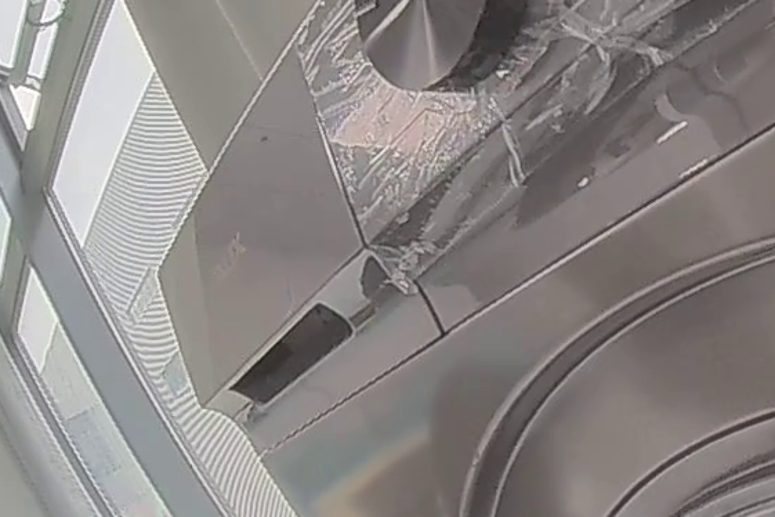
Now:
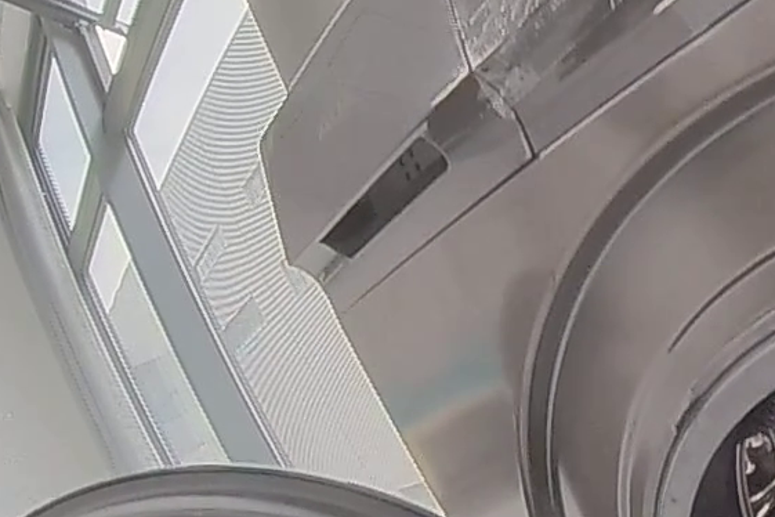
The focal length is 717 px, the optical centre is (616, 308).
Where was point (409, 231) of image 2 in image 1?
[320, 390]
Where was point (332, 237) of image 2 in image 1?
[242, 384]
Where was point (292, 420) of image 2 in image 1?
[235, 486]
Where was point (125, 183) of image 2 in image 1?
[47, 242]
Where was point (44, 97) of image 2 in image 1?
out of view
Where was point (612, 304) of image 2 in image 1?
[540, 475]
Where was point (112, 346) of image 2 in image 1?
[45, 405]
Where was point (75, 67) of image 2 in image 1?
out of view
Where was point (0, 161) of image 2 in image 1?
out of view
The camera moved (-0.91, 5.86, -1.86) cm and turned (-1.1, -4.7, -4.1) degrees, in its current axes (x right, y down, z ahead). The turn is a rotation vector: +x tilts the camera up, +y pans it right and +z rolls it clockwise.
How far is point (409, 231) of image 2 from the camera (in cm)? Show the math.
Same point in image 1: (320, 390)
Lens distortion: too large to triangulate
Estimated depth ≈ 33.6 cm
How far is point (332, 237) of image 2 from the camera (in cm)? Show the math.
Same point in image 1: (242, 384)
Lens distortion: too large to triangulate
Estimated depth ≈ 36.7 cm
